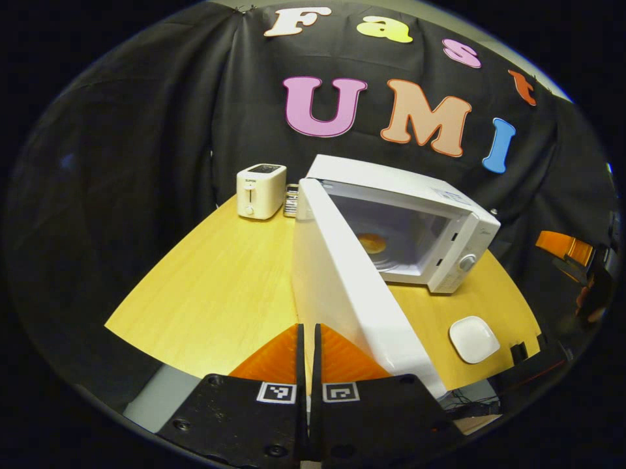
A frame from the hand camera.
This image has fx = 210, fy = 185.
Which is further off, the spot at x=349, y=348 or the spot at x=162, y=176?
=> the spot at x=162, y=176
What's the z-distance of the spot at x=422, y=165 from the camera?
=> It's 67.7 centimetres away.
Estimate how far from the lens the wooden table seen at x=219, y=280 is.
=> Depth: 39.8 centimetres.
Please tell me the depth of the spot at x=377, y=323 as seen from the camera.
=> Maybe 11.0 centimetres.
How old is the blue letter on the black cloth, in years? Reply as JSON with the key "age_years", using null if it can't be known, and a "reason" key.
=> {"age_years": null, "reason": "The age of the letter can't be told from the photo."}
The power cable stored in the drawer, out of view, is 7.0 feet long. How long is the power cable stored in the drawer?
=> The power cable in the drawer is 7.0 feet long.
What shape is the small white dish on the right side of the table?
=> Square with rounded corners
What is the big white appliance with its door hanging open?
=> A microwave oven
